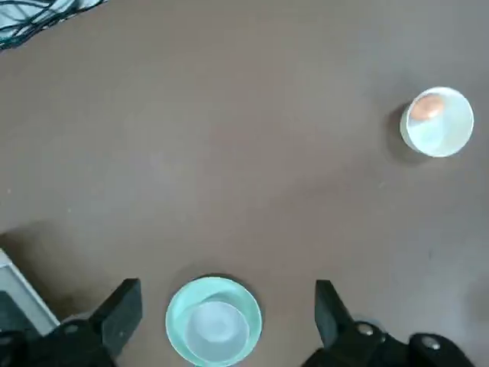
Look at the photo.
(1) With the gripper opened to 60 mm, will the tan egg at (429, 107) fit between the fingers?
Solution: yes
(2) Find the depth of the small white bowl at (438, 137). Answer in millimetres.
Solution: roughly 559 mm
